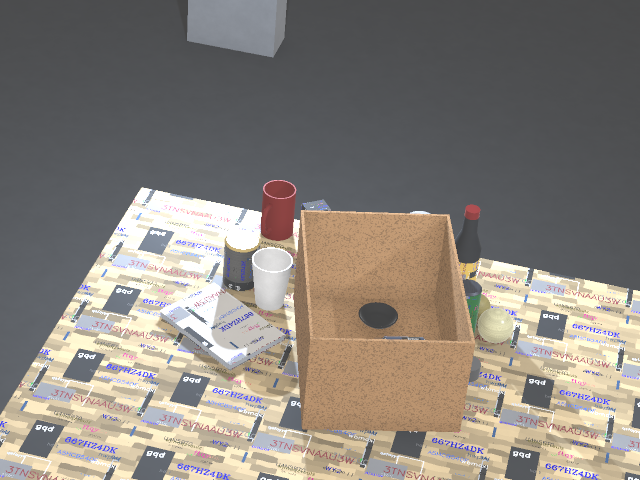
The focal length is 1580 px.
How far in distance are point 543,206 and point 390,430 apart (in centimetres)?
206.3

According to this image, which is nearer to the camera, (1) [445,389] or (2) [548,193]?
(1) [445,389]

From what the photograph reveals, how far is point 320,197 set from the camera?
4861mm

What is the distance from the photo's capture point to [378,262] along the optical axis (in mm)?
3241

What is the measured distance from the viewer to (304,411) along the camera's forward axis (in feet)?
9.652

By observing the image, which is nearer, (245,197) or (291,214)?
(291,214)

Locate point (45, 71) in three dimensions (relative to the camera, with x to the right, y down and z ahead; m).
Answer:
(-0.926, -0.568, 5.337)

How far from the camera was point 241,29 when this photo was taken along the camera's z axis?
216.03 inches

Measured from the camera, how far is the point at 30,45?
546.8 centimetres

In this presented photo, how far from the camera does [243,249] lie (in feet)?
10.574

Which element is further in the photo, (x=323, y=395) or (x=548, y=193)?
(x=548, y=193)

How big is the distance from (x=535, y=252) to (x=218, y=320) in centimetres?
175.3

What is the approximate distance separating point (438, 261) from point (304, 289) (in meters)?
0.369

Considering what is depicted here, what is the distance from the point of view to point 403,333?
3.213 meters

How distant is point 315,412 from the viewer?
294.5 cm

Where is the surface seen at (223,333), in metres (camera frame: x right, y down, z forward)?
(-0.192, 0.186, 3.153)

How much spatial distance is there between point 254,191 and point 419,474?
2.083 m
